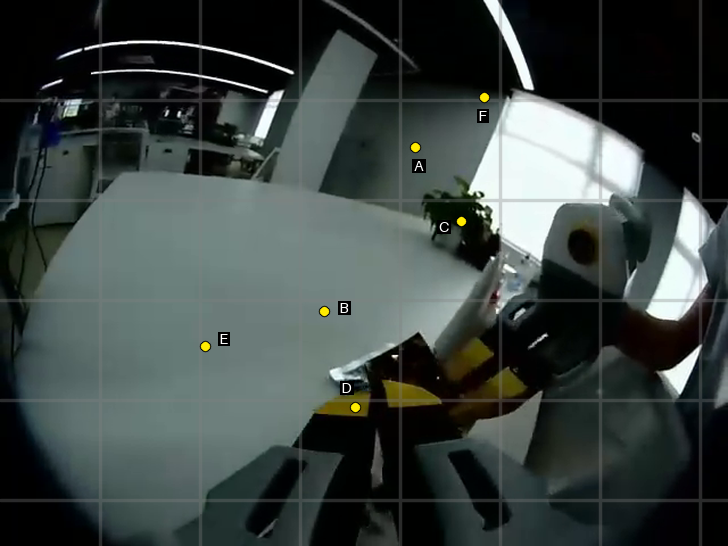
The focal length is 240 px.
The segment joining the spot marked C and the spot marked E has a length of 40.9 inches.
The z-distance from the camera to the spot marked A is 106.6 inches.
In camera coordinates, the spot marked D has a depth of 3.2 inches.
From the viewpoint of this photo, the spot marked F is 81.8 inches away.
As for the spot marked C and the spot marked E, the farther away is the spot marked C.
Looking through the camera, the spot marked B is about 13.4 inches away.
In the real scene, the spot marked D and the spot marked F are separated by 127.9 inches, point to point.
